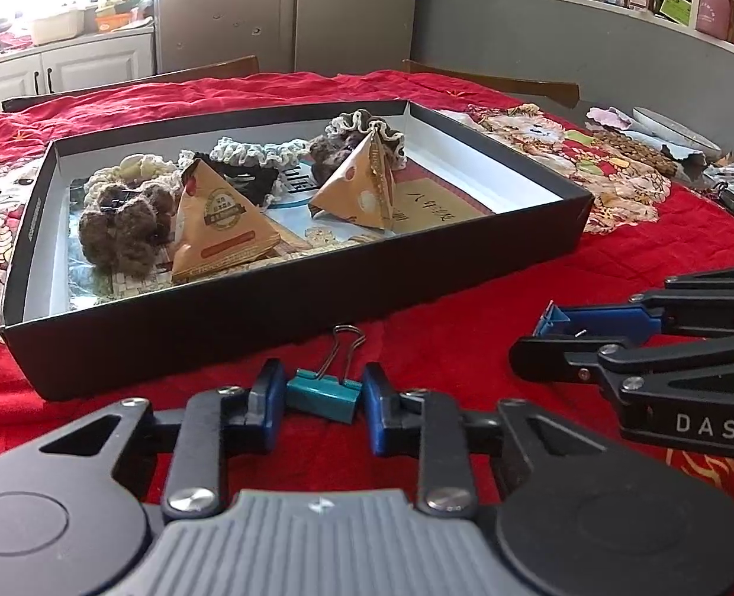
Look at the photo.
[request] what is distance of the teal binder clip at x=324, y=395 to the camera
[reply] 14.7 centimetres
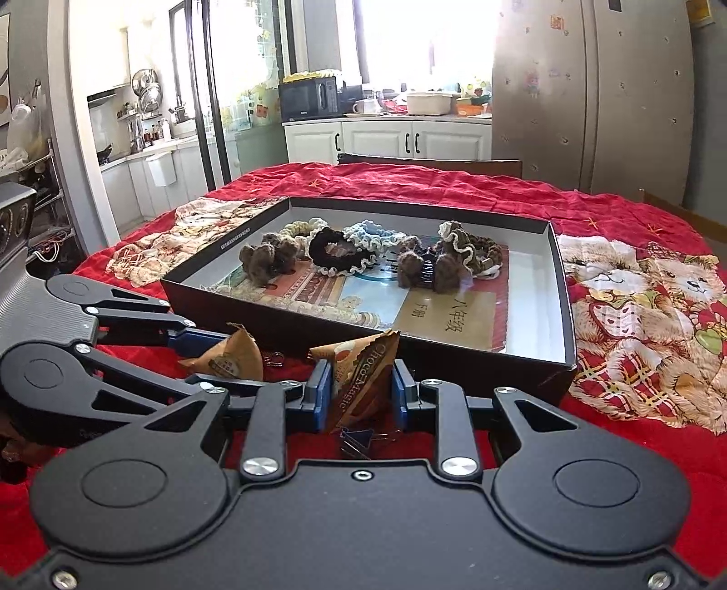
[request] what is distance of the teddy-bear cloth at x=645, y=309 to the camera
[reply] 21.8 centimetres
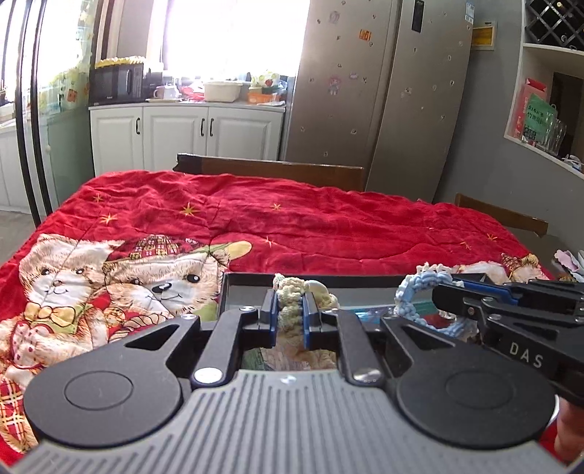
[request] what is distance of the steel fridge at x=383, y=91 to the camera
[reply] 113.8 centimetres
